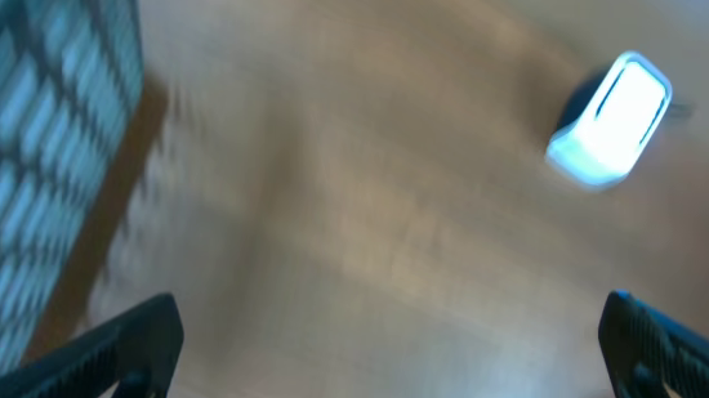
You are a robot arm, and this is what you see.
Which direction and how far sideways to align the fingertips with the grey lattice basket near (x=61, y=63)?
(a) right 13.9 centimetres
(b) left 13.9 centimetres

(b)

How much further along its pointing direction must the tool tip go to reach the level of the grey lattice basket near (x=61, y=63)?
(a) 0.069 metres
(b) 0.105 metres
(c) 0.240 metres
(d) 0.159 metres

(b)

